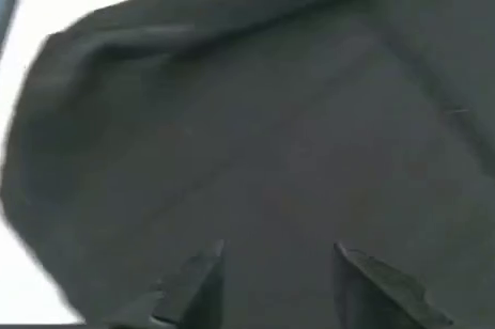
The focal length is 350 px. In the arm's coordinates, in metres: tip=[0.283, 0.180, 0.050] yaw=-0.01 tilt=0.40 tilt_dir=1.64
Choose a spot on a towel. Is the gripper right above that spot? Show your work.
Towel: at (279, 139)
Spot straight below the gripper: (274, 234)
Offset right in the image ≈ 0.002 m
Offset up in the image ≈ 0.050 m
Image right, in the arm's axes = (cos(yaw), sin(yaw)) = (cos(-0.01), sin(-0.01)) = (1.000, -0.010)
Image up, in the arm's axes = (-sin(yaw), cos(yaw)) = (0.010, 1.000)
Move = offset right × image right + offset up × image up = 0.002 × (1.000, -0.010) + 0.050 × (0.010, 1.000) = (0.003, 0.050) m
Target = tip + move = (0.283, 0.180) + (0.003, 0.050) = (0.286, 0.230) m
Distance to move = √(0.003² + 0.050²) = 0.050 m
Lined up (within 0.02 m)? 0.050 ≥ 0.02, so no
